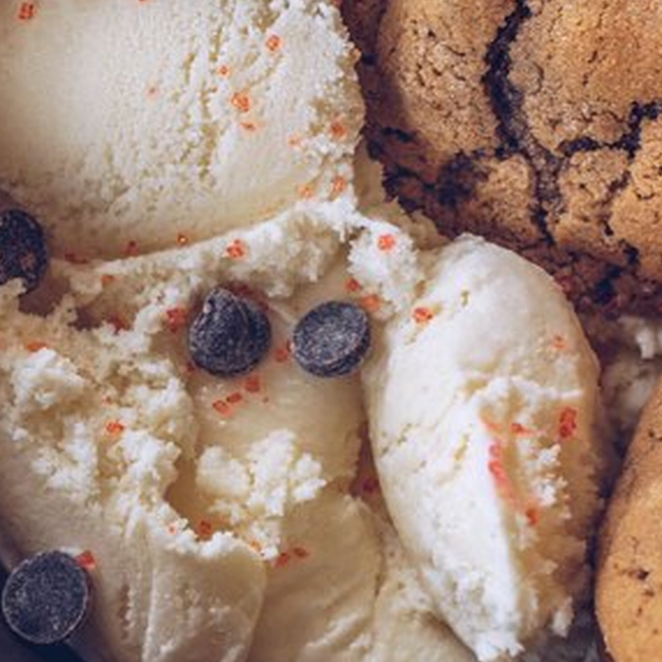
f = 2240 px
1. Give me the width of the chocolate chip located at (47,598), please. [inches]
About 0.4 in across.
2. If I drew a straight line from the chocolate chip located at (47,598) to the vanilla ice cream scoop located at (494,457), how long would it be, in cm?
Best guess: 5.6 cm.
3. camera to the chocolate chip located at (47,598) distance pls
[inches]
10.6 in.
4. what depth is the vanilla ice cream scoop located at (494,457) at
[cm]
Close to 25.5 cm.
